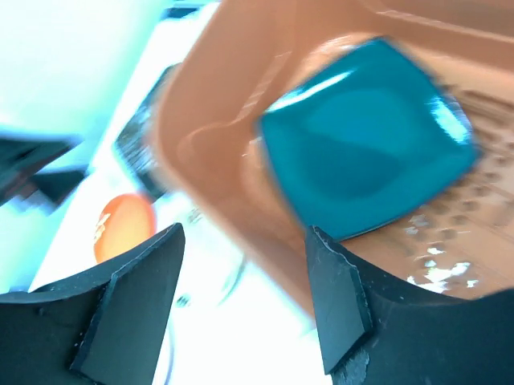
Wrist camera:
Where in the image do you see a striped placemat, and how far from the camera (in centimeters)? Striped placemat not found.
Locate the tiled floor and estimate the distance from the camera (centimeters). Not visible.
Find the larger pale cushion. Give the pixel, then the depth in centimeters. Not in frame.
Locate the teal plate and estimate the distance from the camera (centimeters). (369, 160), 30.6cm
